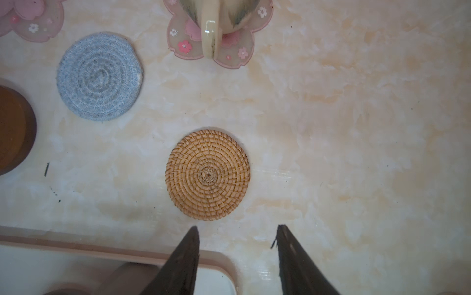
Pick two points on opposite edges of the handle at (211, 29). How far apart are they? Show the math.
Physical size ~ 1.8 cm
Edge pixels: (201, 30), (220, 29)
Size in pixels = sqrt((220 - 201)**2 + (30 - 29)**2) = 19 px
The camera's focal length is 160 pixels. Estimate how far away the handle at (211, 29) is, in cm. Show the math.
Distance = focal length * physical size / size in pixels = 160 * 1.8 / 19 = 15.2 cm
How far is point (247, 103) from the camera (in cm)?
22.6
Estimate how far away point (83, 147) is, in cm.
21.1
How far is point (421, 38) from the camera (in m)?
0.24
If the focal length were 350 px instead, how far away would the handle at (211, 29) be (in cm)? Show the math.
Distance = focal length * physical size / size in pixels = 350 * 1.8 / 19 = 33.2 cm
